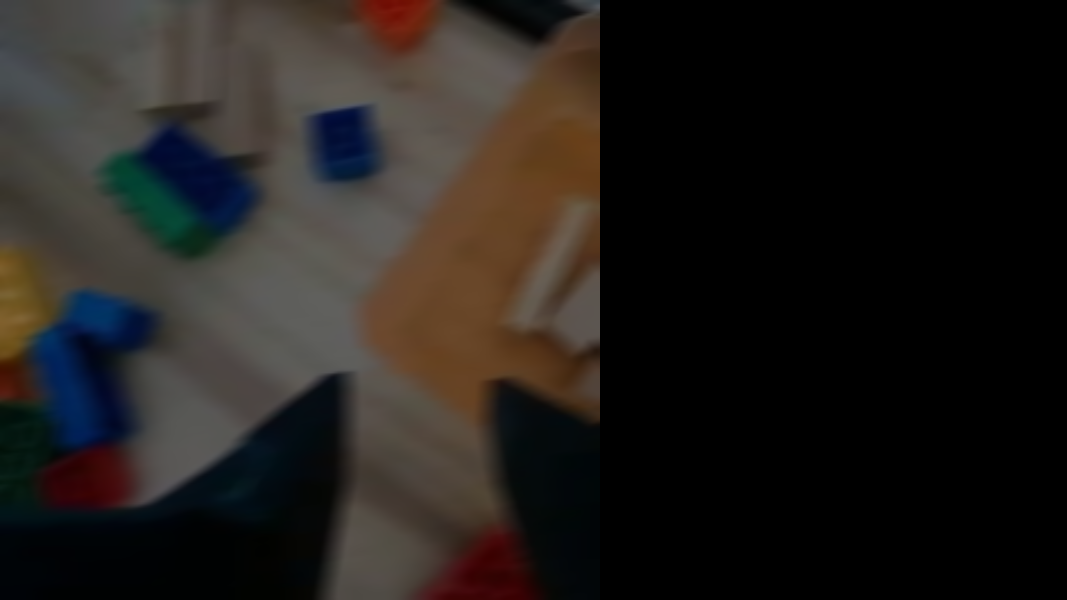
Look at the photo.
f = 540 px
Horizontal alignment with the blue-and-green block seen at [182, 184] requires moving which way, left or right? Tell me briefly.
Left, judging by the image.
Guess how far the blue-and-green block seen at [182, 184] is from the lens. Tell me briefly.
That's 0.295 m.
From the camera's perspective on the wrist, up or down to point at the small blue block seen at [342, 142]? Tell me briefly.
Up, toward the small blue block seen at [342, 142].
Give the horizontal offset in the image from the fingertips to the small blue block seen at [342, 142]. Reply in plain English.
Roughly 0.028 m to the left for the small blue block seen at [342, 142].
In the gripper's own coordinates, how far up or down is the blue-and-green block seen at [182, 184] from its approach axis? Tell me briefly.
Offset is 0.012 m up.
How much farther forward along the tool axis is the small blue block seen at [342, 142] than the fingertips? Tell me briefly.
Close to 0.214 m.
